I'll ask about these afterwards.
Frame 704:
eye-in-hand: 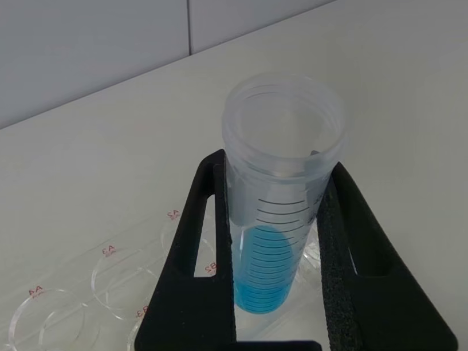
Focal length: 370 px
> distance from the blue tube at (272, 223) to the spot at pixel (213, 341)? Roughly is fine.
2 in
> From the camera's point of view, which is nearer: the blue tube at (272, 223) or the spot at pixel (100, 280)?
the blue tube at (272, 223)
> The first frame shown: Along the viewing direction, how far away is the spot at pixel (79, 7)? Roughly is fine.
11 in
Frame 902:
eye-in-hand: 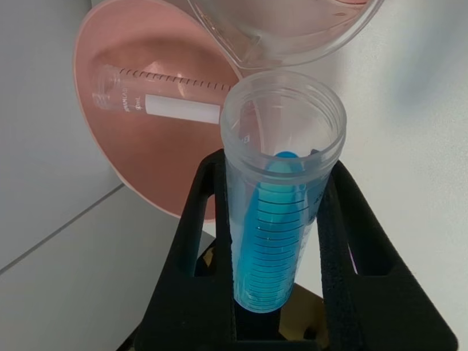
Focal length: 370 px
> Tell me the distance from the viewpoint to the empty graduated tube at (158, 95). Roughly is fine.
10 in
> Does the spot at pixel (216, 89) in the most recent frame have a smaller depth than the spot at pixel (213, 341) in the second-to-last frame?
no
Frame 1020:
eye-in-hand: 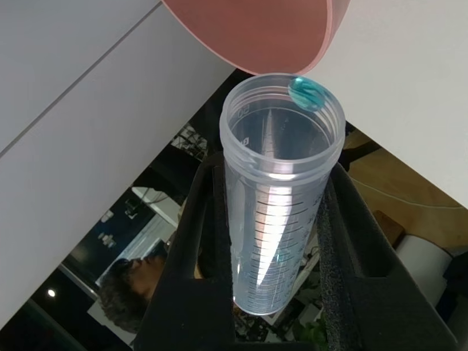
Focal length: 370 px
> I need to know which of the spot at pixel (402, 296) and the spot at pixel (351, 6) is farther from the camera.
the spot at pixel (351, 6)
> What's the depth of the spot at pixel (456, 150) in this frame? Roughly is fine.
12 in
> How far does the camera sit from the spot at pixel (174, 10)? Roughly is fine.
10 in
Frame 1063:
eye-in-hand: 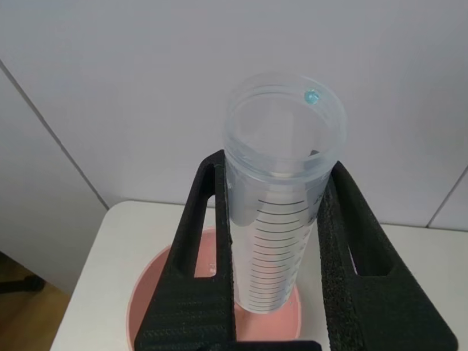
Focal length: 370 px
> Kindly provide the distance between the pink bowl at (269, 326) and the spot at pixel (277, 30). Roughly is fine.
10 in
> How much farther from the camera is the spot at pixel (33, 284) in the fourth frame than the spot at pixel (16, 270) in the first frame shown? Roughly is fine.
37 in
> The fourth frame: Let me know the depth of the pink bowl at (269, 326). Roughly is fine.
14 in
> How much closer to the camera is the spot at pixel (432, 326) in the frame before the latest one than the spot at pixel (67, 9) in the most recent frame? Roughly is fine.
7 in
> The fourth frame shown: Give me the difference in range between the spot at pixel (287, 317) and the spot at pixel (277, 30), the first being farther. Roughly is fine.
3 in
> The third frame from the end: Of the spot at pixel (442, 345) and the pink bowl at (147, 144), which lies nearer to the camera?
the spot at pixel (442, 345)
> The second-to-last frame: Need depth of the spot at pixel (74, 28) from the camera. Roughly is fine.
13 in
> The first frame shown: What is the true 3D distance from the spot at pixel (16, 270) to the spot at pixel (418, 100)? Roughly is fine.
15 in
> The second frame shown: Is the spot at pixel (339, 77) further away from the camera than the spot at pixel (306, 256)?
no
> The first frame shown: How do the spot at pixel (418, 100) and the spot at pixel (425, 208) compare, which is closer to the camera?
the spot at pixel (425, 208)
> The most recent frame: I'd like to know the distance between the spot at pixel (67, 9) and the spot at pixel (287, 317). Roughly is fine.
12 in
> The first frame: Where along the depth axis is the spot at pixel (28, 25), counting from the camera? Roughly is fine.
11 in
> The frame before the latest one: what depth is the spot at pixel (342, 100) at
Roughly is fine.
14 in
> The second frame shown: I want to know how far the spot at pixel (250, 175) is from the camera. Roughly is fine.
4 in
